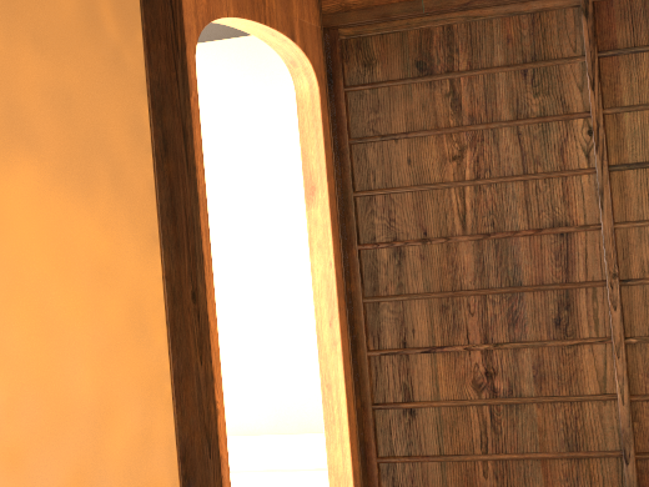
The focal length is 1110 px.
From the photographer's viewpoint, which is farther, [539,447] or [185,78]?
[539,447]

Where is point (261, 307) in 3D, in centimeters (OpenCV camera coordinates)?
(-41, 42, 730)

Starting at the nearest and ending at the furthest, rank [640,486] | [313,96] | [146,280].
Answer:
[146,280]
[640,486]
[313,96]

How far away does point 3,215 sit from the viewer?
224 cm

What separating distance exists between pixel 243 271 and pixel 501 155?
3730 millimetres

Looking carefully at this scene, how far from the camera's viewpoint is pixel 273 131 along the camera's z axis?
284 inches

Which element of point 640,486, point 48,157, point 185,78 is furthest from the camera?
point 640,486

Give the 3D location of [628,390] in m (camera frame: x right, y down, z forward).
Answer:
(1.01, 0.49, 3.63)

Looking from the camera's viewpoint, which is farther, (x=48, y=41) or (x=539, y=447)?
(x=539, y=447)

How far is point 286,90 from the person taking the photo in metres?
7.17

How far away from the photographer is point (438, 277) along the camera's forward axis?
3.92 m

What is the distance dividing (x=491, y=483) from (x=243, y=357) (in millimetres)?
3651

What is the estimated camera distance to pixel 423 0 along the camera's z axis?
382 cm

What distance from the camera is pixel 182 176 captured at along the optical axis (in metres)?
2.91

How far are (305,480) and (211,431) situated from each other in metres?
2.97

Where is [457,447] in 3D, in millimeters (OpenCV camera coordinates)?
(471, 720, 3919)

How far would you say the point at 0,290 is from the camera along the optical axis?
2.22 m

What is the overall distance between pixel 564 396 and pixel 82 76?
2.04m

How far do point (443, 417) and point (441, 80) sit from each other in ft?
3.92

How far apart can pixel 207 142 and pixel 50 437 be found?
5.18 meters

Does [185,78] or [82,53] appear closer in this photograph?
[82,53]

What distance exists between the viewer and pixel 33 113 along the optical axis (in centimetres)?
235

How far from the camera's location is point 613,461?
3.72m
